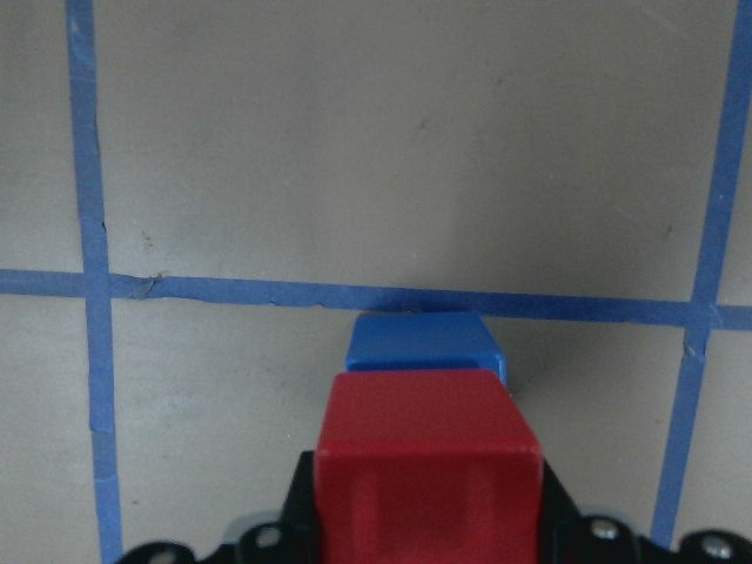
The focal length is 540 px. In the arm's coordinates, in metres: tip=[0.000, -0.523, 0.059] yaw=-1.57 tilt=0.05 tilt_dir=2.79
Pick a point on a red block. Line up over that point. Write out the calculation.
Red block: at (429, 463)
Going straight down, the gripper lands at: (419, 482)
Error right in the image ≈ 0.000 m
Error up in the image ≈ 0.025 m
Image right, in the arm's axes = (cos(yaw), sin(yaw)) = (cos(-1.57), sin(-1.57)) = (0.001, -1.000)
Image up, in the arm's axes = (-sin(yaw), cos(yaw)) = (1.000, 0.001)
Move = error right · image right + error up · image up = 0.000 · (0.001, -1.000) + 0.025 · (1.000, 0.001) = (0.025, 0.000) m
Goal = tip + move = (0.000, -0.523) + (0.025, 0.000) = (0.025, -0.523) m
Length of the move = √(0.025² + 0.000²) = 0.025 m
Lined up to begin with (within 0.02 m)? 0.025 ≥ 0.02, so no
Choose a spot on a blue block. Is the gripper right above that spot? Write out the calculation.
Blue block: at (403, 341)
Going straight down, the gripper lands at: (419, 482)
Error right in the image ≈ -0.004 m
Error up in the image ≈ 0.035 m
Image right, in the arm's axes = (cos(yaw), sin(yaw)) = (cos(-1.57), sin(-1.57)) = (0.001, -1.000)
Image up, in the arm's axes = (-sin(yaw), cos(yaw)) = (1.000, 0.001)
Move = error right · image right + error up · image up = -0.004 · (0.001, -1.000) + 0.035 · (1.000, 0.001) = (0.035, 0.004) m
Goal = tip + move = (0.000, -0.523) + (0.035, 0.004) = (0.035, -0.519) m
Length of the move = √(0.035² + 0.004²) = 0.035 m
Lined up (within 0.02 m)? 0.035 ≥ 0.02, so no
